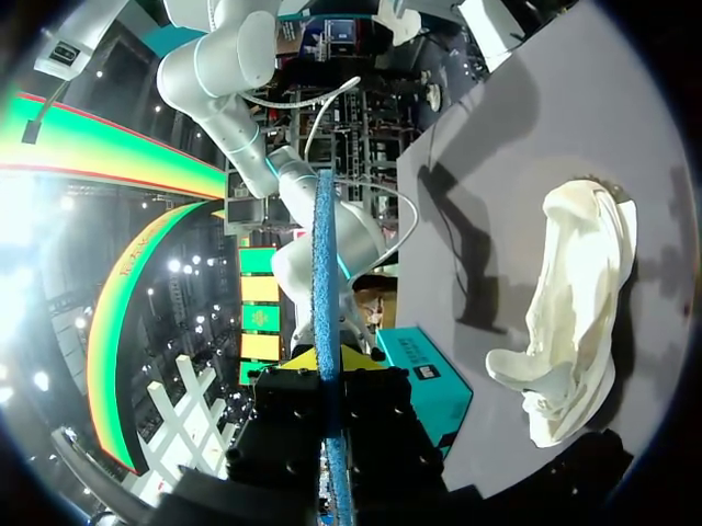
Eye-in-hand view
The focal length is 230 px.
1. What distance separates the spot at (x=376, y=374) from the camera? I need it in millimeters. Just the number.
82
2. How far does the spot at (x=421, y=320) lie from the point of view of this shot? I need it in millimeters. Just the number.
692
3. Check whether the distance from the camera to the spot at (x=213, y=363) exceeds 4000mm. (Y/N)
Y
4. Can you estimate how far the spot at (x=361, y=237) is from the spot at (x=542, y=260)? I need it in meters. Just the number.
0.265
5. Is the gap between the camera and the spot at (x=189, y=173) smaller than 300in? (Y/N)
Y
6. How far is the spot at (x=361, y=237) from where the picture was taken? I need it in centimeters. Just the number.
32.3
